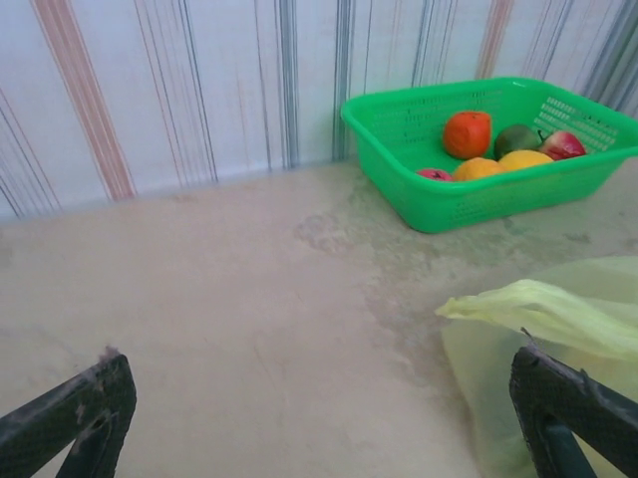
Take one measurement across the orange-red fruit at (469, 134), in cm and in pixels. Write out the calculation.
Actual size ≈ 6.9 cm
Opposite edges: (444, 134), (490, 134)
Size in the image = 490 − 444 = 46 px
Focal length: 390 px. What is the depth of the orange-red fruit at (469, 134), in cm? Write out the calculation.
Distance from the camera = focal length × actual size ÷ size in the image = 390 × 6.9 ÷ 46 = 58.5 cm
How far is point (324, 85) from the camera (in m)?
0.58
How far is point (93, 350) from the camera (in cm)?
35.6
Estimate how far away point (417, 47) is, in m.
0.60
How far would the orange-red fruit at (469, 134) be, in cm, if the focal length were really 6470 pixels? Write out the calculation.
Distance from the camera = focal length × actual size ÷ size in the image = 6470 × 6.9 ÷ 46 = 970.5 cm
